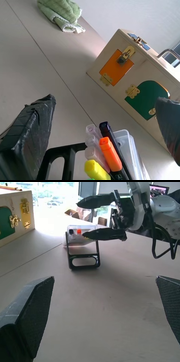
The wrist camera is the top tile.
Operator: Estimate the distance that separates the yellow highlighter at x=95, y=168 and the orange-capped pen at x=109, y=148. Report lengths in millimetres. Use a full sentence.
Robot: The straight-line distance between the yellow highlighter at x=95, y=168 and the orange-capped pen at x=109, y=148 is 16 mm.
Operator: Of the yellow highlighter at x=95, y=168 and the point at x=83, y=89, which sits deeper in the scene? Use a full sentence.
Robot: Given the yellow highlighter at x=95, y=168 and the point at x=83, y=89, the farther one from the lens is the point at x=83, y=89.
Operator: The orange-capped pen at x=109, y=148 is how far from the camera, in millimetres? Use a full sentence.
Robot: Looking through the camera, the orange-capped pen at x=109, y=148 is about 104 mm away.
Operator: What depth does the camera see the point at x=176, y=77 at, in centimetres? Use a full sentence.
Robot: The point at x=176, y=77 has a depth from the camera of 27.3 cm.
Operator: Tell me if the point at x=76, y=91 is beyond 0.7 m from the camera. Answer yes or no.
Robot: No.
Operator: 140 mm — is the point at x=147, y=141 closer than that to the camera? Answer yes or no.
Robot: No.
